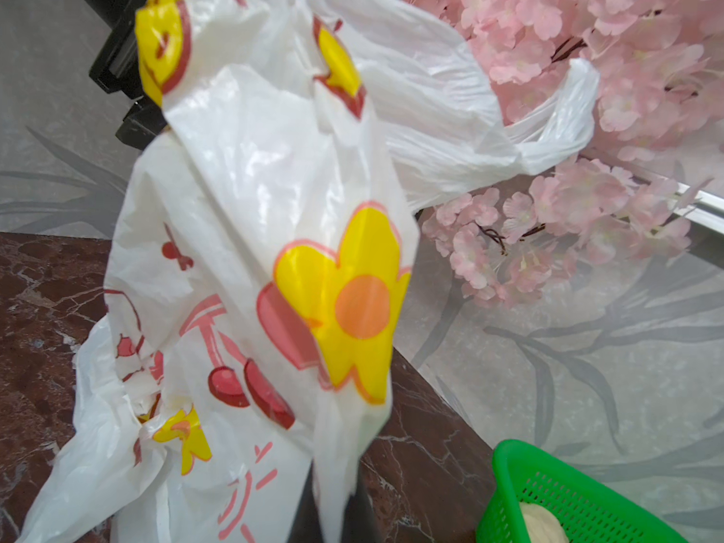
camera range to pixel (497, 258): 0.342 metres
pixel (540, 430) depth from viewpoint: 0.510 metres
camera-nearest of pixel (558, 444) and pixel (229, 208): pixel (229, 208)
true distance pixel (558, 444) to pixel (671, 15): 0.473 metres
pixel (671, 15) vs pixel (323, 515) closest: pixel (323, 515)
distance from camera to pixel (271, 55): 0.078 metres
